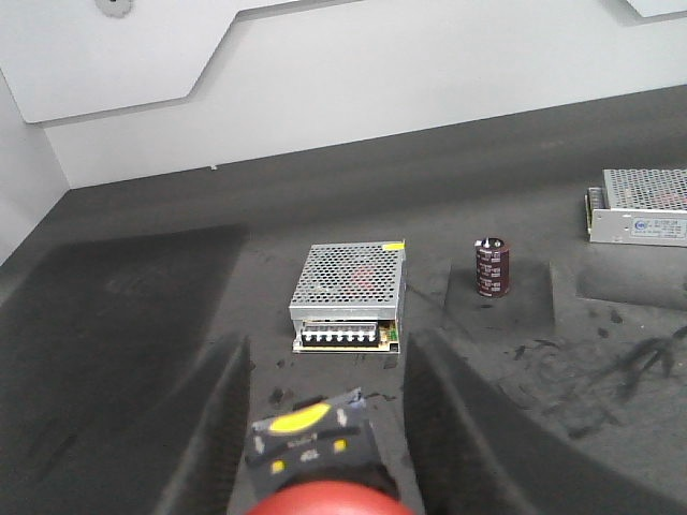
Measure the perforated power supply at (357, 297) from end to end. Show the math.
Real size ≈ 9.9 cm
Edges: (293, 297), (403, 297)
Apparent size = 403 − 293 = 110 px
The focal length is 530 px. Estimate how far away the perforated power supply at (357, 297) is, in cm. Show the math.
Depth = focal length × real size / apparent size = 530 × 9.9 / 110 = 47.7 cm
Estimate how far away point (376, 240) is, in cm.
62.6
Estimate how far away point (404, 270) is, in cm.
52.6
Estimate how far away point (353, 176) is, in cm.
79.9
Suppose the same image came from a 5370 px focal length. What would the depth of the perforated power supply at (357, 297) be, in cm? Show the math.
Depth = focal length × real size / apparent size = 5370 × 9.9 / 110 = 483.3 cm
